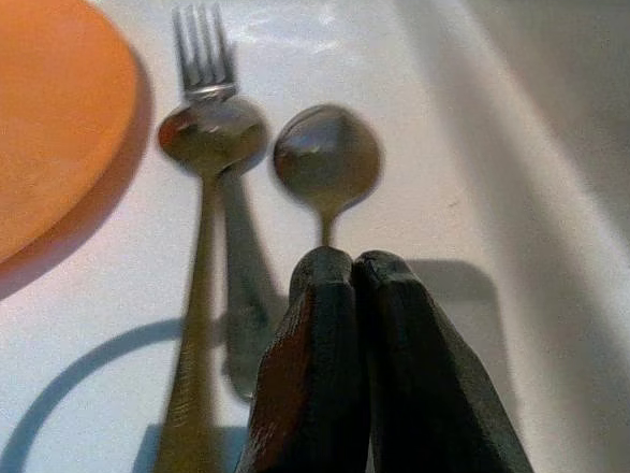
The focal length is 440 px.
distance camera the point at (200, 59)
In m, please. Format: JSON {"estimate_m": 0.220}
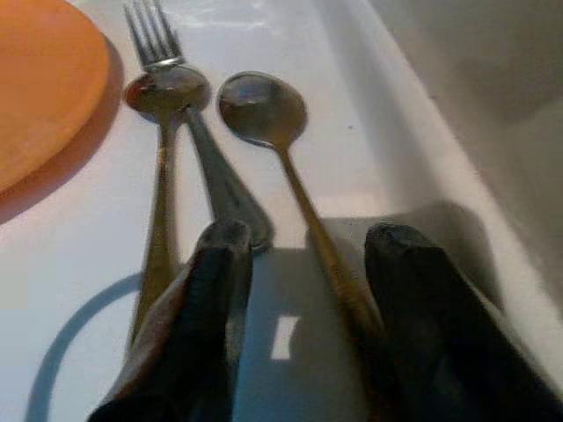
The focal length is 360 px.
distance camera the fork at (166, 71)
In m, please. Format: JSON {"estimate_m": 0.203}
